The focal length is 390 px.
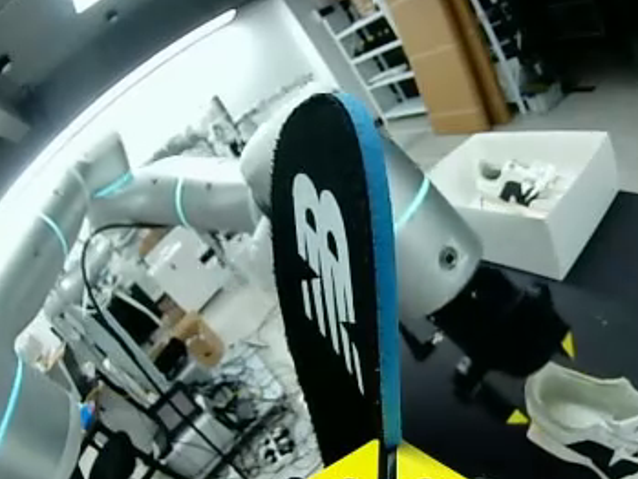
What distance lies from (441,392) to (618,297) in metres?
0.33

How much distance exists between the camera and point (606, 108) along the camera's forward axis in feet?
8.10

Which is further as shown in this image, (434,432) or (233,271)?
(233,271)

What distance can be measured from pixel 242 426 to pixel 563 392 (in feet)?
5.98

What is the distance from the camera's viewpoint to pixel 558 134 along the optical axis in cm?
69.7

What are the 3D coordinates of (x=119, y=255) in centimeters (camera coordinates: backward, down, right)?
(-159.7, 3.4, -90.9)

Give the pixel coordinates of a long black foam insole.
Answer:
(331, 267)

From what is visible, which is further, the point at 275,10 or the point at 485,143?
the point at 275,10

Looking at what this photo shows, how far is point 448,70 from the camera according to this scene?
10.554 ft

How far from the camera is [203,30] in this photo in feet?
13.71

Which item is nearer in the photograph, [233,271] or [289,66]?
[233,271]

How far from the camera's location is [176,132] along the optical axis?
1548 millimetres

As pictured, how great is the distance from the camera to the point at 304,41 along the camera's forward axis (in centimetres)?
471.7

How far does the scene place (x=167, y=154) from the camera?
4.887ft

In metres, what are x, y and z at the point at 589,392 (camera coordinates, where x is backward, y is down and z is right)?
(-0.343, 0.170, 0.311)

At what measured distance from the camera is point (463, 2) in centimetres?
280.5

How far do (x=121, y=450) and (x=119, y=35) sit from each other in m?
4.28

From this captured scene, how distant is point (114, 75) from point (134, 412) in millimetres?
3728
